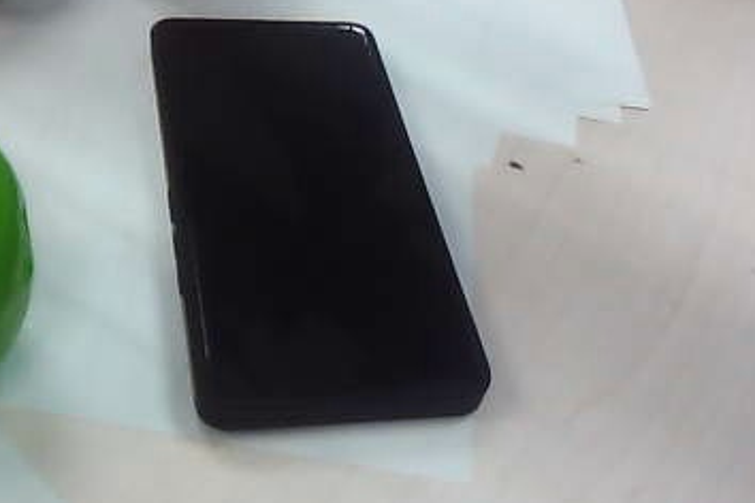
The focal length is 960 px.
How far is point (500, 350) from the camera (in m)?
0.280
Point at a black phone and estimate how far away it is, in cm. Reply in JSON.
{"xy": [325, 307], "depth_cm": 26.6}
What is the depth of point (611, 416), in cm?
27.1
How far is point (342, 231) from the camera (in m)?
0.285
